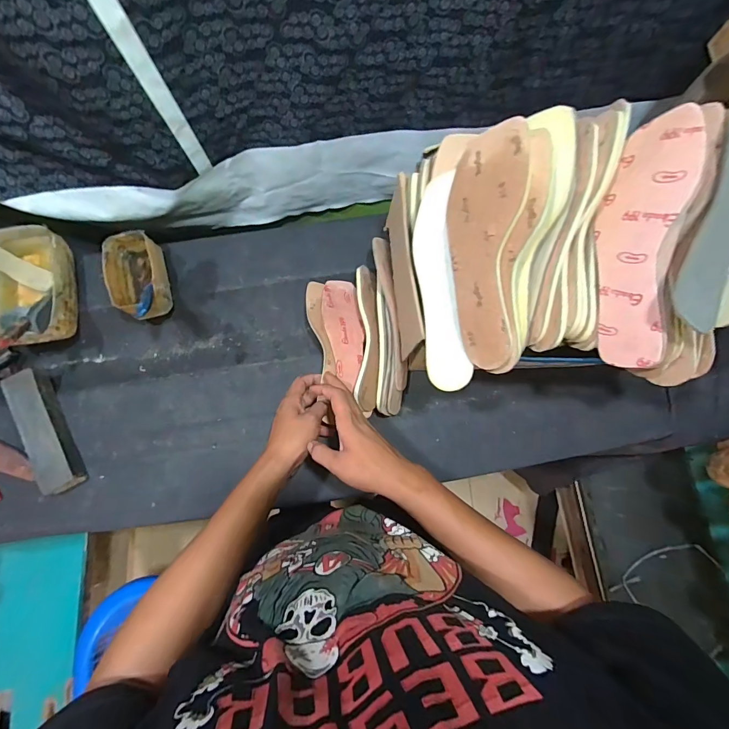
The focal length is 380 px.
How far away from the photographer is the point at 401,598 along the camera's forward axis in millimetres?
289

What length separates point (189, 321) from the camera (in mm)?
656

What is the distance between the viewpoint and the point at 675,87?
67.9 centimetres

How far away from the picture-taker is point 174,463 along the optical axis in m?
0.589

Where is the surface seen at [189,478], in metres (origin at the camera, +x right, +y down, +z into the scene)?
(-0.278, 0.180, 0.587)

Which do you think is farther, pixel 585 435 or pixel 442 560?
pixel 585 435

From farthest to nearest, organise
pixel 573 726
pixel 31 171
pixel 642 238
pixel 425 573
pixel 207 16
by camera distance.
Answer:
pixel 31 171 → pixel 207 16 → pixel 642 238 → pixel 425 573 → pixel 573 726

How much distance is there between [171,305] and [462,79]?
61.4 cm

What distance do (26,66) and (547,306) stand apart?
69.9cm

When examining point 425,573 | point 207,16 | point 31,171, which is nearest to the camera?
point 425,573

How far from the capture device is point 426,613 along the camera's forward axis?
275 mm

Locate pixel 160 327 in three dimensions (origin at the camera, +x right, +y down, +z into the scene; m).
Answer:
(-0.362, -0.066, 0.655)

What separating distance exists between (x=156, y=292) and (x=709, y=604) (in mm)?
1205

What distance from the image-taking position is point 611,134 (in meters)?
0.372

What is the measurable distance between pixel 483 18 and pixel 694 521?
102.0cm

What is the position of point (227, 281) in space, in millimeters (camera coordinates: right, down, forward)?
(-234, -141, 635)

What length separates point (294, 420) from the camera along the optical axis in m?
0.486

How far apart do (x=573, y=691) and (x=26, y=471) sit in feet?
2.391

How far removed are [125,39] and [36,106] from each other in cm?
21.4

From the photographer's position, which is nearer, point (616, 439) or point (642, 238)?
point (642, 238)

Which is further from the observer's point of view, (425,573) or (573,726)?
(425,573)

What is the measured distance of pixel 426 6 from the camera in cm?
52.3

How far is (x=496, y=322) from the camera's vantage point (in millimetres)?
385
